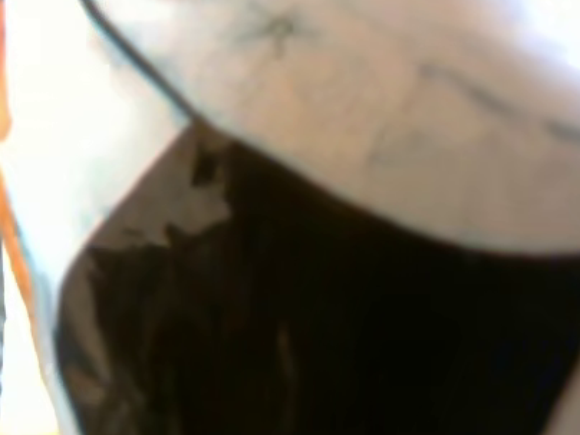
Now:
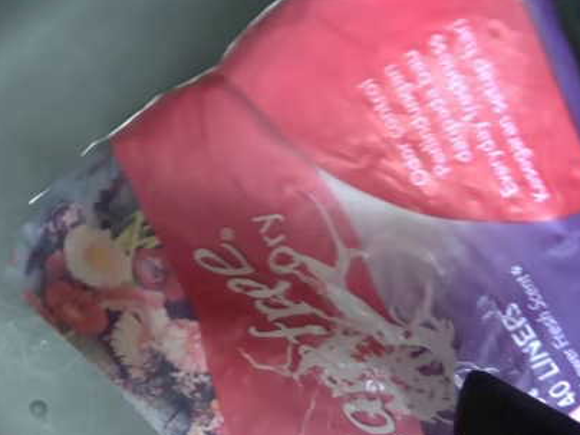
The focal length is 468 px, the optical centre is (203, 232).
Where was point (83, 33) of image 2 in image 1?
out of view
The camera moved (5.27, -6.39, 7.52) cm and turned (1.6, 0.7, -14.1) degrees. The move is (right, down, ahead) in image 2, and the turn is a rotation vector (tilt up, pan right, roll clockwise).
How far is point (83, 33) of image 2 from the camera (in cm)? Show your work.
Same point in image 1: out of view, so can't triangulate
Estimated depth ≈ 14.9 cm
